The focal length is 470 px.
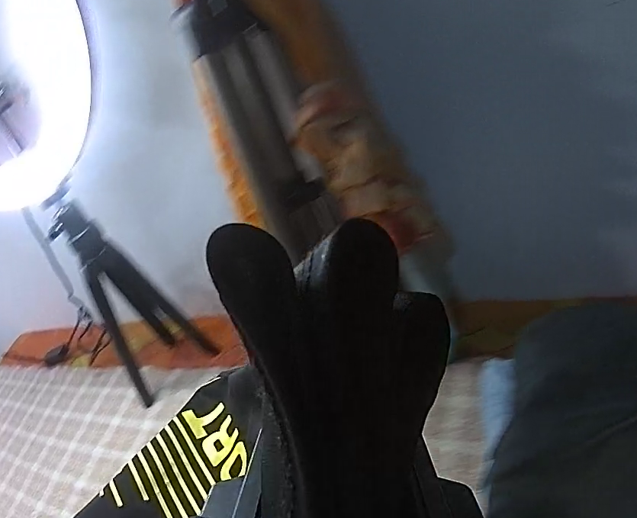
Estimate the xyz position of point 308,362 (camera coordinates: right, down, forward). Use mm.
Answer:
(-2, 19, 86)

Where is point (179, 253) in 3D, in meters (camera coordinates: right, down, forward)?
(-0.139, -0.007, 0.462)

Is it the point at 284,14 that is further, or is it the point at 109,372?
the point at 109,372

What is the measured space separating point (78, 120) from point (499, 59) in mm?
280

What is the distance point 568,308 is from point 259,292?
227 mm

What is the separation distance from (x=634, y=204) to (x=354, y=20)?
232 millimetres

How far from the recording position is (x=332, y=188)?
284 mm

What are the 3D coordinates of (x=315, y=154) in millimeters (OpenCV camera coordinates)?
(-2, -61, 269)

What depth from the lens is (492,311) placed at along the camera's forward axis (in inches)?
14.88

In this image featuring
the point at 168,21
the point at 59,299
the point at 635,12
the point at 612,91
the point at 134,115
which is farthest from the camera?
the point at 59,299

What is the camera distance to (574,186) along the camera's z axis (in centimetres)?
29.8

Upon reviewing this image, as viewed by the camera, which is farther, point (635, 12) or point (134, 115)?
point (134, 115)

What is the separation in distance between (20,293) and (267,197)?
1.759 feet

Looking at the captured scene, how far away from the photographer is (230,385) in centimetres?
22.3

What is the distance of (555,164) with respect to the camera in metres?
0.293

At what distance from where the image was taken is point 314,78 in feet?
0.829

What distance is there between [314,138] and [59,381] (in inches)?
18.74

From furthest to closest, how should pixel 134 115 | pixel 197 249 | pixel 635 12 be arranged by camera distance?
pixel 197 249, pixel 134 115, pixel 635 12

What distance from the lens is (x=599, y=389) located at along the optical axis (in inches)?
8.02

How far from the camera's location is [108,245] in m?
0.381

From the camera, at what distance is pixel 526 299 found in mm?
375

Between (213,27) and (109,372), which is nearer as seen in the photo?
(213,27)

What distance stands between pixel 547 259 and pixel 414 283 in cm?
11.6
